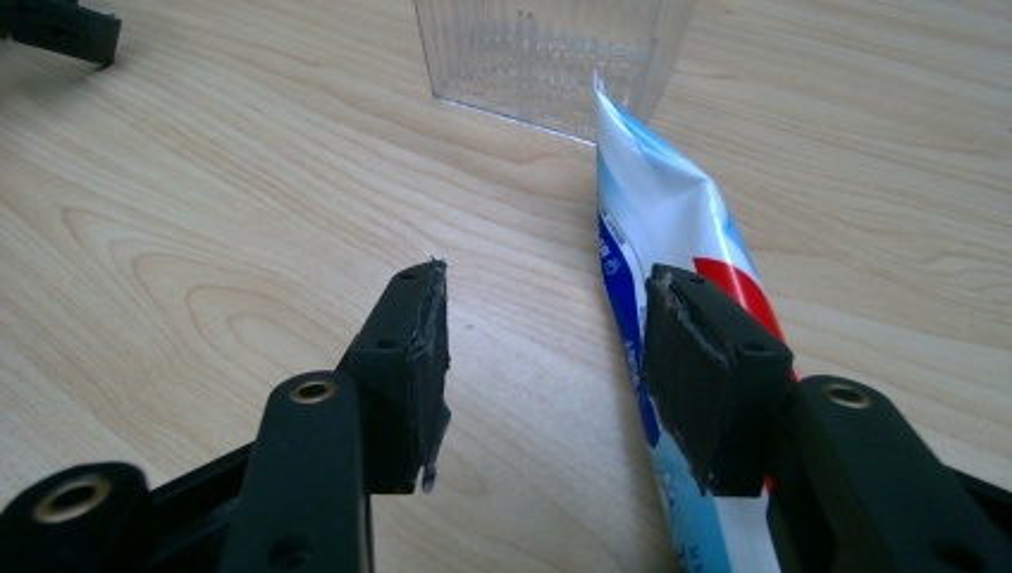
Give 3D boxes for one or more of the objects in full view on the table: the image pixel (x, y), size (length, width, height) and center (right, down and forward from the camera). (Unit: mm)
1. black plastic part: [714, 376]; [48, 13, 75]; [39, 27, 119] mm

